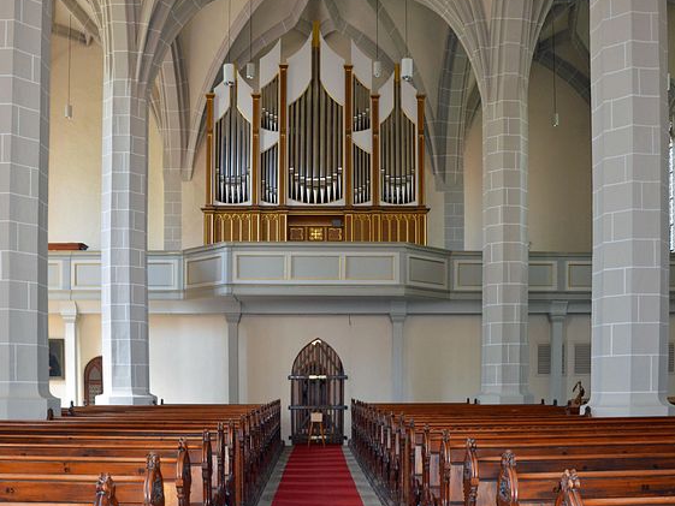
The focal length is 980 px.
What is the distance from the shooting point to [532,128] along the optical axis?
24780 millimetres

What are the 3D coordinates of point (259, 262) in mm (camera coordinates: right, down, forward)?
(-1570, 193, 19729)

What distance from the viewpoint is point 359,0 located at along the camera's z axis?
2338 cm

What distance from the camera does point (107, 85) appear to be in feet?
55.1

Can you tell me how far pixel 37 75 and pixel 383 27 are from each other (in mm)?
14054

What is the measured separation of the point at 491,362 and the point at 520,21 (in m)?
5.85

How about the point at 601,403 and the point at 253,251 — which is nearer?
the point at 601,403

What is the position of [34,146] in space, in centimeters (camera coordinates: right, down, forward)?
(-326, -115, 1056)

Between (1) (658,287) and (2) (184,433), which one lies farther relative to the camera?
(1) (658,287)

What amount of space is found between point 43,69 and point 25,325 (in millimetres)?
2811

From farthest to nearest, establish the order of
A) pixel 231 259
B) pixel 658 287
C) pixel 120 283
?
pixel 231 259 > pixel 120 283 > pixel 658 287

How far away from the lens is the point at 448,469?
253 inches

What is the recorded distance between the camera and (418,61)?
23717 mm

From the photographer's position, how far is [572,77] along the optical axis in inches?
964

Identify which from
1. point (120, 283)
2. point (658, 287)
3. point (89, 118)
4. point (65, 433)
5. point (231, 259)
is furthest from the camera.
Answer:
point (89, 118)

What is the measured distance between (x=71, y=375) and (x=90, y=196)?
465cm

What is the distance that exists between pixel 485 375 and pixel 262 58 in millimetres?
8896

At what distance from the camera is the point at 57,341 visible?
21979 millimetres

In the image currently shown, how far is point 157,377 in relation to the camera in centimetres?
2210

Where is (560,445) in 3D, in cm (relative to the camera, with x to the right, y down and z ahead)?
(147, 127, 652)

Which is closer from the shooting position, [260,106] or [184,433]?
[184,433]

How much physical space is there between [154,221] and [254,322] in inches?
174

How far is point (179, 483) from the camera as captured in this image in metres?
5.50
